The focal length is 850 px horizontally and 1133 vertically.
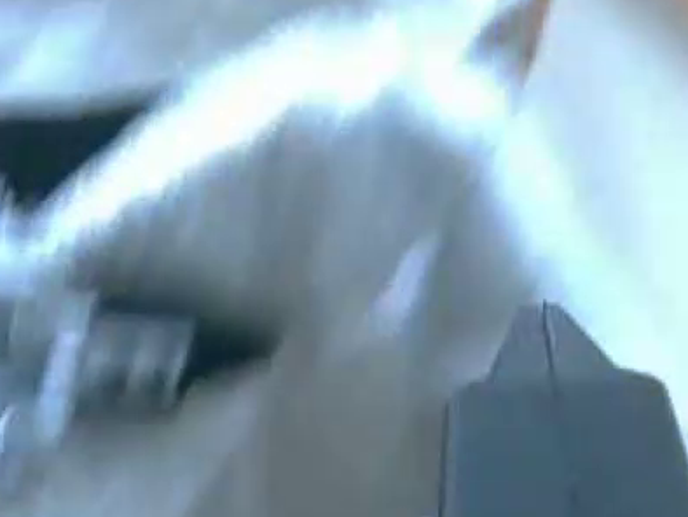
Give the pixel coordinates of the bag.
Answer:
(219,151)

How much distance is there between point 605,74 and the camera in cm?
48.1

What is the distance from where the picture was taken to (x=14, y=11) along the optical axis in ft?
1.385

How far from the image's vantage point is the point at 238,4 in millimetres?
446

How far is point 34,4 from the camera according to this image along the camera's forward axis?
1.386 ft

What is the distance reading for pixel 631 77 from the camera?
18.20 inches

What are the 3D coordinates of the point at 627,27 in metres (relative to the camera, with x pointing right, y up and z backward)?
(0.160, 0.098, -0.461)

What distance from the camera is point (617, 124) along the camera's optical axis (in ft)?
1.562

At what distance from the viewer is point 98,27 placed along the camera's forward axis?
0.440 meters

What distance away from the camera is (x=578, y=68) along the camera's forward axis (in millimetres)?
500
